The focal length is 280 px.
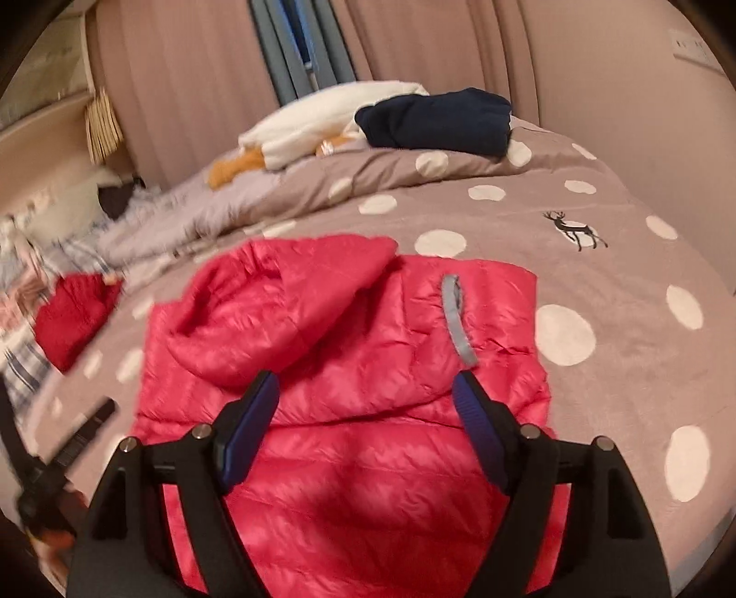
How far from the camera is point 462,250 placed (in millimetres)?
349

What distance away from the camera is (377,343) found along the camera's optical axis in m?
0.211

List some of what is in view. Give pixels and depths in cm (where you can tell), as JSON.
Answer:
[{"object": "bed", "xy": [621, 377]}, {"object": "hood", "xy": [285, 318], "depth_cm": 18.5}, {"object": "glossy pink-red hooded puffer jacket", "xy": [350, 368], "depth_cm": 20.2}, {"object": "grey strip", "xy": [456, 318], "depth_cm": 18.7}]

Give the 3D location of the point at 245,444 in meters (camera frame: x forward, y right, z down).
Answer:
(0.075, -0.040, 0.046)

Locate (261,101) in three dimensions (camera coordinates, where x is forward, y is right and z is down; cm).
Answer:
(107.2, -53.6, -99.5)

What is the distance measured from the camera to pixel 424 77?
0.992 metres

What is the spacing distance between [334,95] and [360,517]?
86.9 centimetres

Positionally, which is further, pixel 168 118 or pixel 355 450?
pixel 168 118

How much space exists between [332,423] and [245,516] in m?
0.100

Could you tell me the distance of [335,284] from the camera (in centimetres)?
20.7

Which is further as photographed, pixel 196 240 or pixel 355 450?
pixel 196 240

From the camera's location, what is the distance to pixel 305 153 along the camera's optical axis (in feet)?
2.260

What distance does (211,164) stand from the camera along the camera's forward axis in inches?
45.53

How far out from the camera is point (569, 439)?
15.3 centimetres

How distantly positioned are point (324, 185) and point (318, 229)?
4.04 inches

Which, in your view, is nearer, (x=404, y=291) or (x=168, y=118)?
(x=404, y=291)

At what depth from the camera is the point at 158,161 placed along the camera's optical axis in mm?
1195

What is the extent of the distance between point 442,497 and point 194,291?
0.269m
